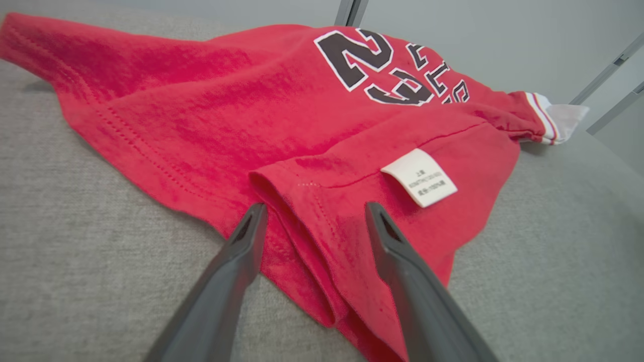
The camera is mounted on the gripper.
the care label seen at (416,171) breadth (cm) = 3.2
